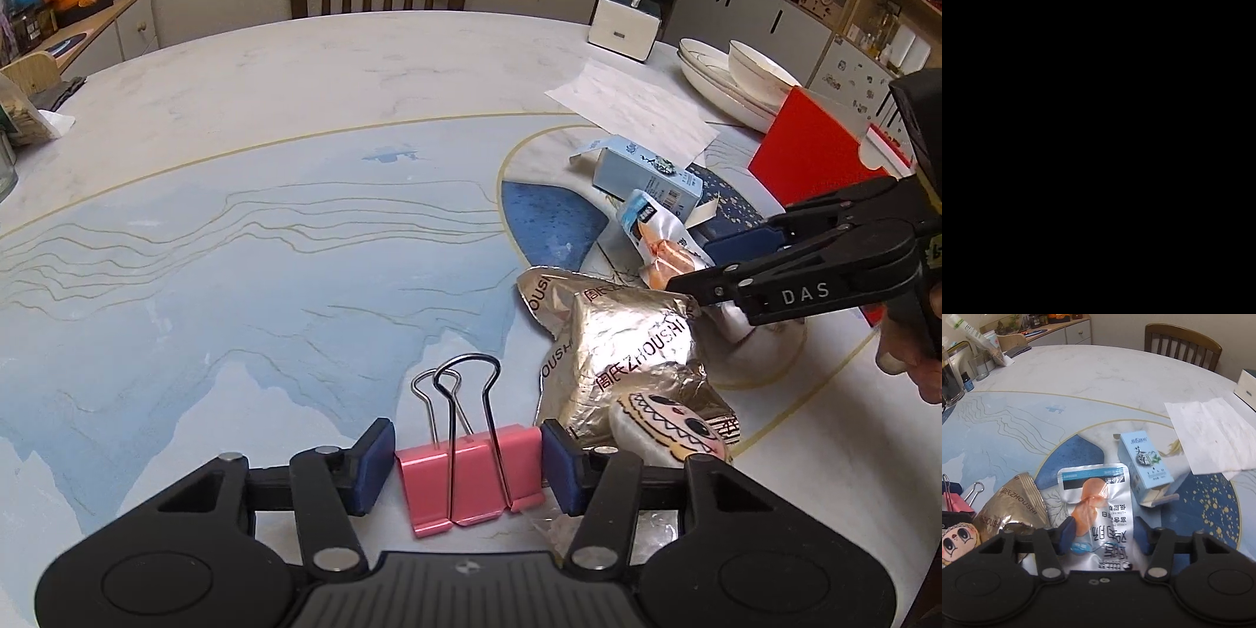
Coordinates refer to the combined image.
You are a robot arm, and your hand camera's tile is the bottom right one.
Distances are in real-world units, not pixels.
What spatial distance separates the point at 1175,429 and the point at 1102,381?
0.176 m

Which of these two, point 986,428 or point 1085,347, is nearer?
point 986,428

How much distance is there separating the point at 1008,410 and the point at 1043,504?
8.56 inches

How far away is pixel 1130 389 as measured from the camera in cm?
30.3

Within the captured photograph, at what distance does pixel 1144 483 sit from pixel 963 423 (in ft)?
1.221

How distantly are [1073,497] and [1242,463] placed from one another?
0.773 feet

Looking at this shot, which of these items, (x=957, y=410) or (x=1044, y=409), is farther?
(x=957, y=410)

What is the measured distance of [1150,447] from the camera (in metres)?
0.179

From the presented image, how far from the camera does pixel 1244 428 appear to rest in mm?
242

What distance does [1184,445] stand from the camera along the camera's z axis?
0.221m

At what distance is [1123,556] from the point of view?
0.127m

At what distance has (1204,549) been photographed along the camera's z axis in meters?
0.065

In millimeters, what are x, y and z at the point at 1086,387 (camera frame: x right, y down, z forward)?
(-25, -159, 313)

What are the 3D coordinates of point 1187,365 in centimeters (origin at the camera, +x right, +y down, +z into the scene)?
(23.7, -29.1, 38.5)

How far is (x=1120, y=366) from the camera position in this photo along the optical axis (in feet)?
1.197

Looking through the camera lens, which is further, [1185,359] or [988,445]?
[1185,359]

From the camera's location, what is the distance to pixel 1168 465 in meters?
0.204
